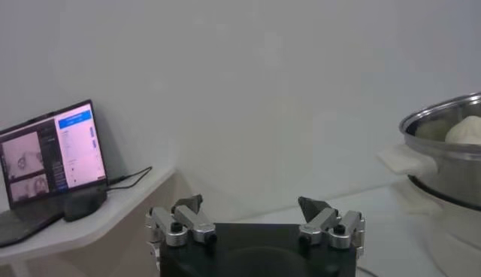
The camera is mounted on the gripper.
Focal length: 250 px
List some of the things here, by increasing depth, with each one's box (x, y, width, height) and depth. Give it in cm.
silver steamer pot: [378, 93, 103, 184]; 29.6 cm
black laptop: [0, 100, 107, 147]; 74.9 cm

